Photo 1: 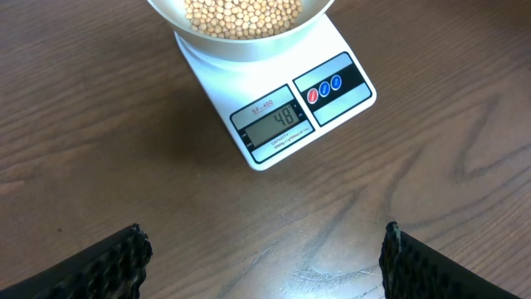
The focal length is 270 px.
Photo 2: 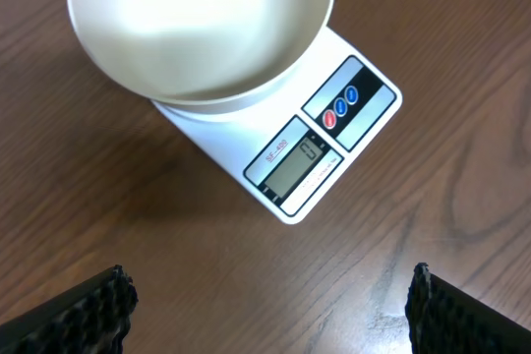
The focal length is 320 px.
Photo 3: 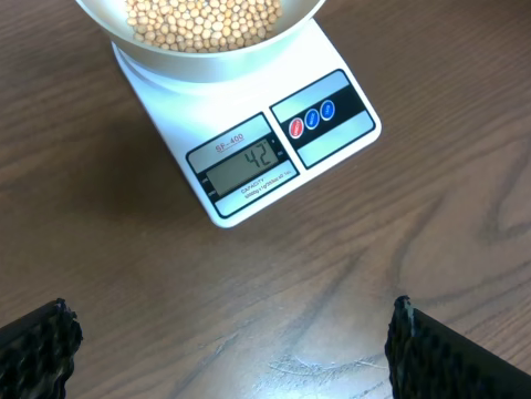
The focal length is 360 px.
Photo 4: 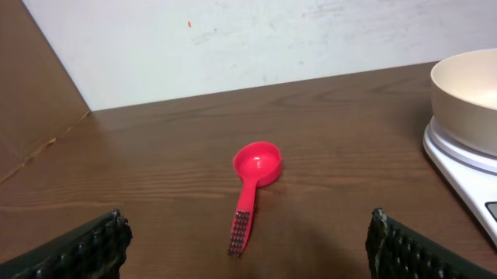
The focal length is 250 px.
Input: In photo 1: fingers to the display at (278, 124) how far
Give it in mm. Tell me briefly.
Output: About 183 millimeters.
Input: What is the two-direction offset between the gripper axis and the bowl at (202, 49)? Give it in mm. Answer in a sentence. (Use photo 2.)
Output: 57 millimeters left and 52 millimeters up should do it.
